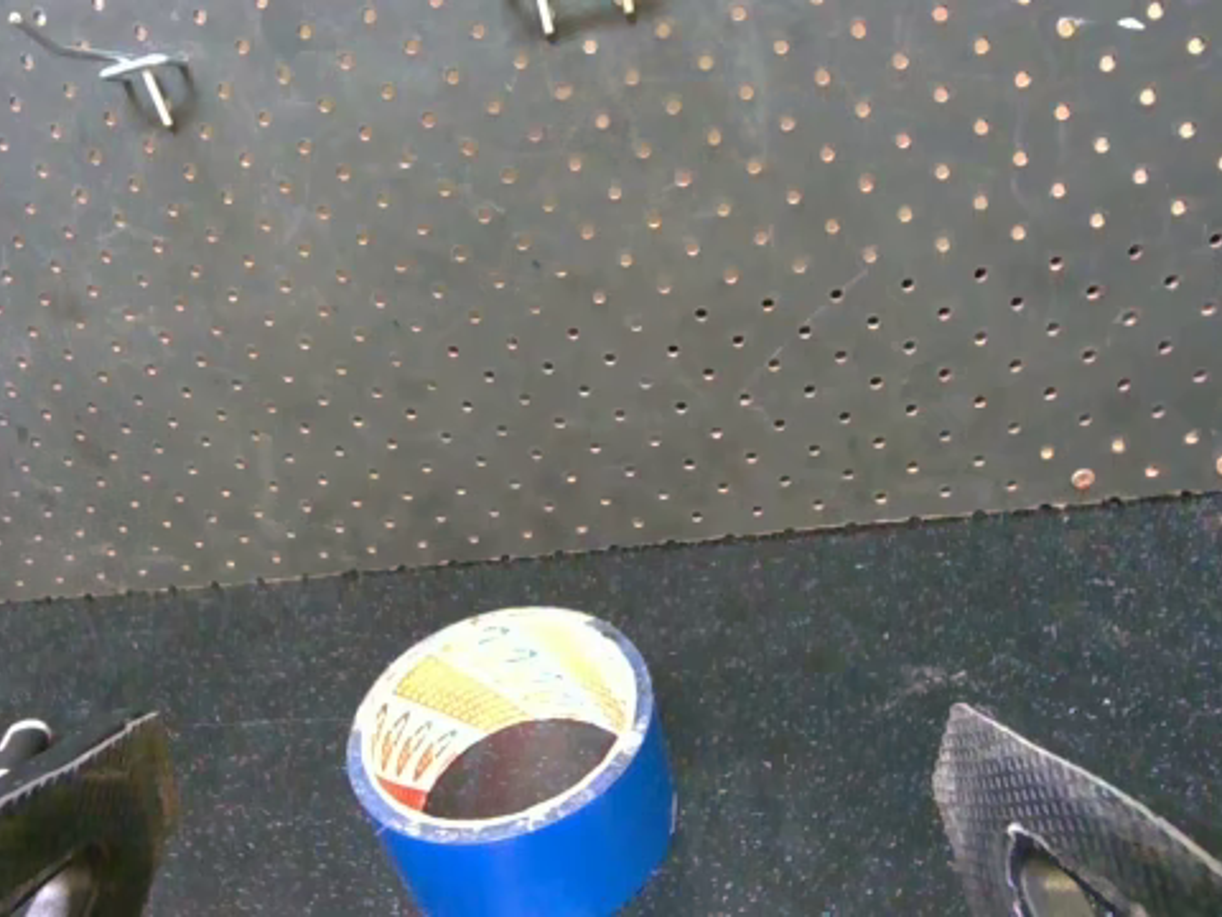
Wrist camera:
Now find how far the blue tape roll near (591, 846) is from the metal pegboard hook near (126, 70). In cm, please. 32.1
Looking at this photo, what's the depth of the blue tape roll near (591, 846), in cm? 22.4
